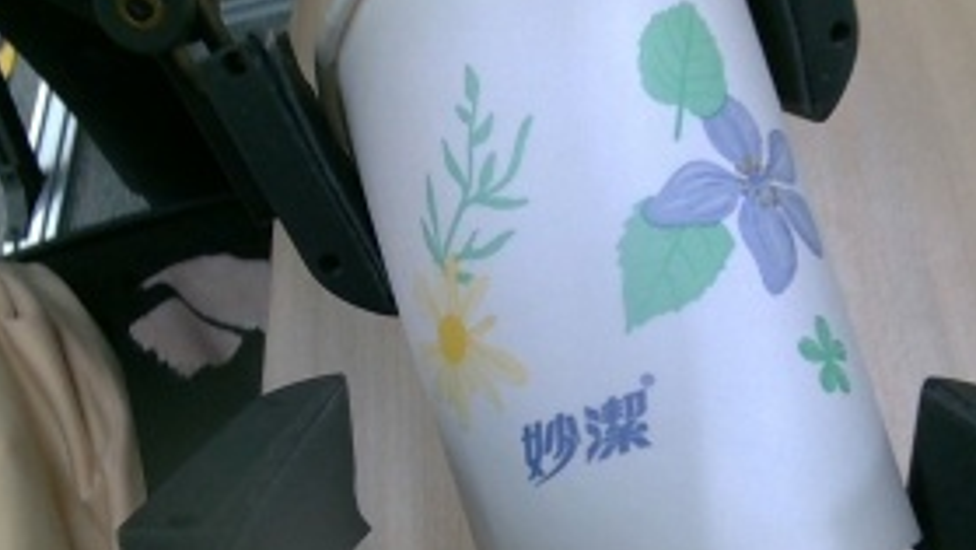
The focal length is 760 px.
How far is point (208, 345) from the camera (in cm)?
29.8
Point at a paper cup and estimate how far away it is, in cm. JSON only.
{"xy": [627, 327], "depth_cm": 7.7}
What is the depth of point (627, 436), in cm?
7.6
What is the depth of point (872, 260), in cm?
16.6
